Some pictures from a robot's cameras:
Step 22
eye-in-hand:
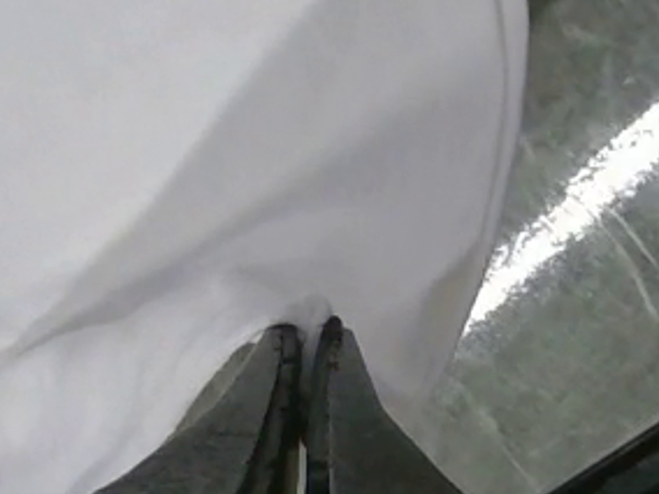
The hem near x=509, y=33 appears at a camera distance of 22.2 cm.
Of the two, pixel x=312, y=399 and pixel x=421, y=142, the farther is pixel x=421, y=142.
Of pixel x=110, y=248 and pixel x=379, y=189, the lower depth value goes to pixel x=379, y=189.
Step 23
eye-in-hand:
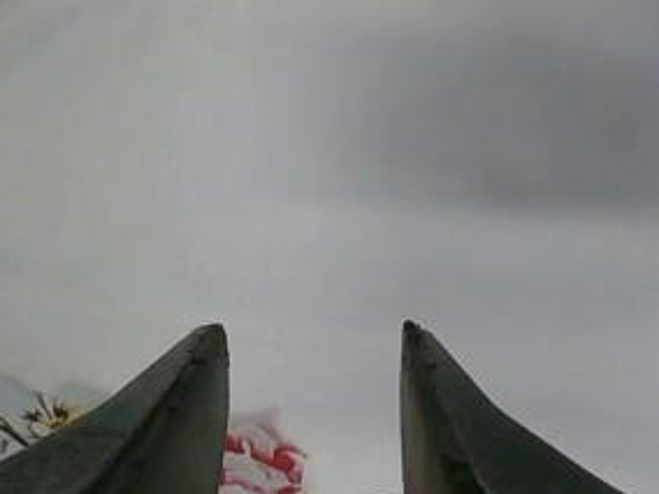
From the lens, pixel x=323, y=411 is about 22.3 cm away.
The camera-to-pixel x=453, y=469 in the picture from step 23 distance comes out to 8.9 cm.
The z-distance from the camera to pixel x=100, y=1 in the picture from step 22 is 26.4 cm.
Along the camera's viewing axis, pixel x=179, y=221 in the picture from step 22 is 29.5 cm out.
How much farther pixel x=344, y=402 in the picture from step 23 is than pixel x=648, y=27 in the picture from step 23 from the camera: 3.7 cm.
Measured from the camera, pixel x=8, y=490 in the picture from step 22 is 41.3 cm away.
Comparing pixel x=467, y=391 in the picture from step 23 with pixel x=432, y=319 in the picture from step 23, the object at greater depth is pixel x=432, y=319 in the picture from step 23.
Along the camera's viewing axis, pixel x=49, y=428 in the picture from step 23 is 22.5 cm out.
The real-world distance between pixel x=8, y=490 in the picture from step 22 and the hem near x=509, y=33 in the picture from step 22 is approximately 31.4 cm.
